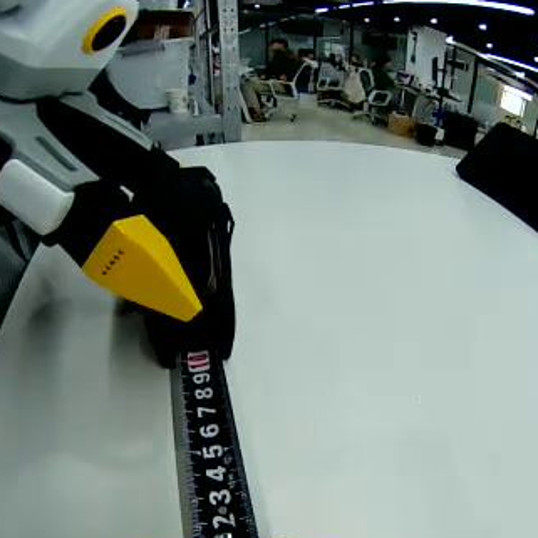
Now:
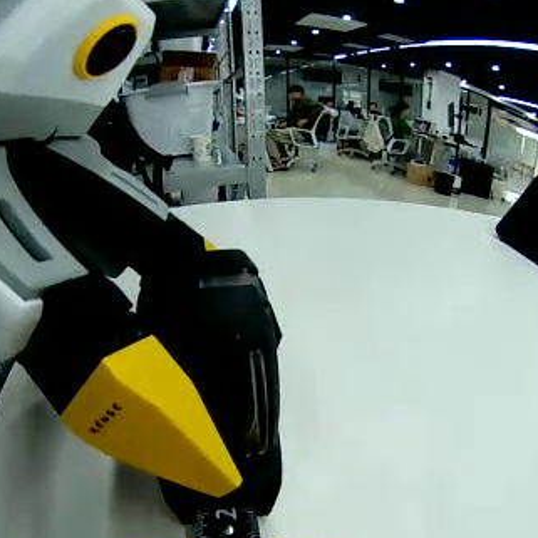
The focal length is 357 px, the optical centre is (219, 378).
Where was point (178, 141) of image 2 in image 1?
[155, 95]
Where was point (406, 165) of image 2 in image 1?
[387, 116]
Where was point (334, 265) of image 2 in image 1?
[293, 193]
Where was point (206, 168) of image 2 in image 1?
[183, 119]
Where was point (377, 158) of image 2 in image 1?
[359, 109]
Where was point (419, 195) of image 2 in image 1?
[399, 144]
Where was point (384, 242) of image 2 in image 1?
[342, 175]
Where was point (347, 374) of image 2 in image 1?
[297, 267]
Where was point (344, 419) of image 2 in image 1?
[293, 297]
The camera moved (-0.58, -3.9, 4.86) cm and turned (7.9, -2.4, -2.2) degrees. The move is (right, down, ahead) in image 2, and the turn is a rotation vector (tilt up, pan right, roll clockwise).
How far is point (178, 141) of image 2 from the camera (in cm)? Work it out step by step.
Same point in image 1: (155, 95)
Lens distortion: too large to triangulate
Depth ≈ 93.1 cm
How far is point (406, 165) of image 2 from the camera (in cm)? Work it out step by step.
Same point in image 1: (387, 116)
Lens distortion: too large to triangulate
Depth ≈ 342.1 cm
